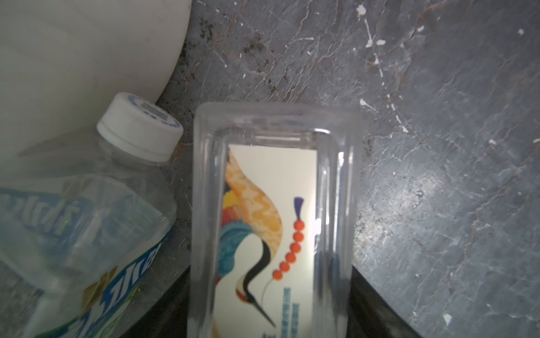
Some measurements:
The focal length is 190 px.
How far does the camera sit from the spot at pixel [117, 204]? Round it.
about 8 cm
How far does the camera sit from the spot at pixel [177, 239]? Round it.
about 12 cm
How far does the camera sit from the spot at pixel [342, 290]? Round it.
about 7 cm
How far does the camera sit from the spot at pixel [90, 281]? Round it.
about 7 cm
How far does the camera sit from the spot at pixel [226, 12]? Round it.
about 12 cm
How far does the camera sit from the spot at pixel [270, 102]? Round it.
about 11 cm
